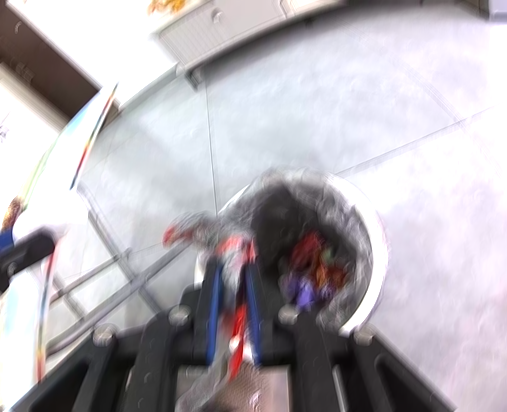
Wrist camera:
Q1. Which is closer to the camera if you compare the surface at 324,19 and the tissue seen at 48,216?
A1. Should be the tissue seen at 48,216.

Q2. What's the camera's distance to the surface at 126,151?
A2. I'd estimate 1248 millimeters.

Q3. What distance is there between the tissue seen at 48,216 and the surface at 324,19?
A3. Approximately 1504 millimeters.

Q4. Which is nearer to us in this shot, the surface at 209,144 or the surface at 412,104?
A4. The surface at 412,104 is in front.

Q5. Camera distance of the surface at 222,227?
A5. Roughly 143 millimeters from the viewpoint.

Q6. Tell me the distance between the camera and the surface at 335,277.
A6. 357 millimeters.

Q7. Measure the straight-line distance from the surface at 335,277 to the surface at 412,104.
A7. Just about 609 millimeters.

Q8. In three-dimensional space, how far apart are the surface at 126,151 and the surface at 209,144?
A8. Best guess: 659 millimeters.

